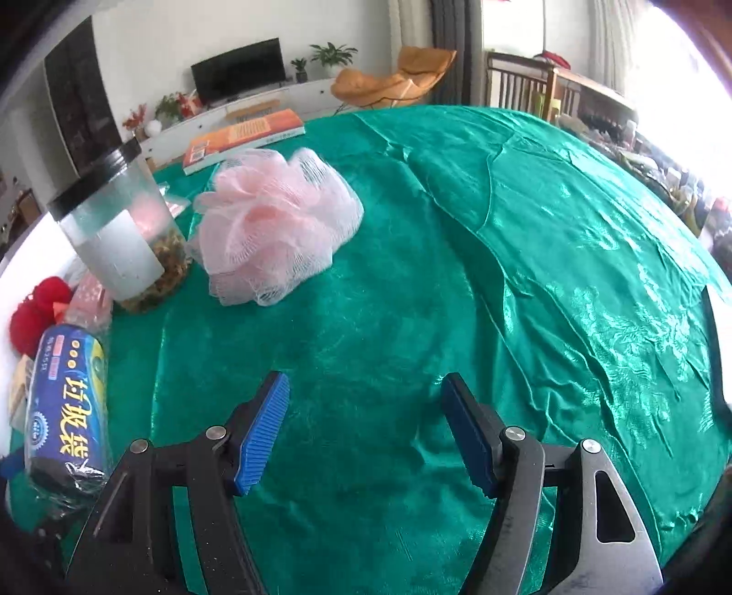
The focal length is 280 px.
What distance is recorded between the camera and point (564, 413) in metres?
0.105

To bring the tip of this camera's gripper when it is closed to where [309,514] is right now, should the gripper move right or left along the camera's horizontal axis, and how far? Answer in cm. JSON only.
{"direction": "left", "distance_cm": 2.3}

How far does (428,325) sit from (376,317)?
0.095ft

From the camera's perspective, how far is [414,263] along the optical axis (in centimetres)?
17.9

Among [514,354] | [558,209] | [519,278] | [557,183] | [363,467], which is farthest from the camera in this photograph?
[557,183]

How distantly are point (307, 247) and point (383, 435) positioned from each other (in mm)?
98

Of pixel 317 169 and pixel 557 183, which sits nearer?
pixel 317 169

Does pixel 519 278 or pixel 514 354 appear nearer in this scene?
pixel 514 354

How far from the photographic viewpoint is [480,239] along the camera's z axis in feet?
0.572

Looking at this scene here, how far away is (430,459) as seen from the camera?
10.5 cm

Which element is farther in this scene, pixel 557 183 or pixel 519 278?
pixel 557 183

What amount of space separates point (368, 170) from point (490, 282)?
18.1 centimetres

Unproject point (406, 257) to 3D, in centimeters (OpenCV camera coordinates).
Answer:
(2.9, -3.0, 18.3)

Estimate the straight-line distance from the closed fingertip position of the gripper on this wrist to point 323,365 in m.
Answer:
0.024

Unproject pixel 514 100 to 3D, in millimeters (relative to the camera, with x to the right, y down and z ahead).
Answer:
(1179, -1562, 1518)

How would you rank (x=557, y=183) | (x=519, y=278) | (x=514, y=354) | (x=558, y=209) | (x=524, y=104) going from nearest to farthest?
(x=514, y=354)
(x=519, y=278)
(x=558, y=209)
(x=557, y=183)
(x=524, y=104)

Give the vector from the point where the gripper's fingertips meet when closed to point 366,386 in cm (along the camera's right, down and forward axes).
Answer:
(0.1, 0.3, 0.1)

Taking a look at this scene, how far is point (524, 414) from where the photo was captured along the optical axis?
0.362 feet

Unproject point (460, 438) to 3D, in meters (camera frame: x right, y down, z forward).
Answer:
(0.035, 0.048, 0.088)

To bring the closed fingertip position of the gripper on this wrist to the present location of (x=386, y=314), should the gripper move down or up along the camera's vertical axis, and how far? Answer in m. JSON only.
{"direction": "up", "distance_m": 0.030}

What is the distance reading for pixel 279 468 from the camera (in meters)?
0.107

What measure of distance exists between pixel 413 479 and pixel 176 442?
4.79 inches

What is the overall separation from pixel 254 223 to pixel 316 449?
112 millimetres

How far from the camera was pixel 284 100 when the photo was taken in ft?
6.710

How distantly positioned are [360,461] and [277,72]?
3.006m

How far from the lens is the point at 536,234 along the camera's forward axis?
19.3cm

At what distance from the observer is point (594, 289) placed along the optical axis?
0.153 metres
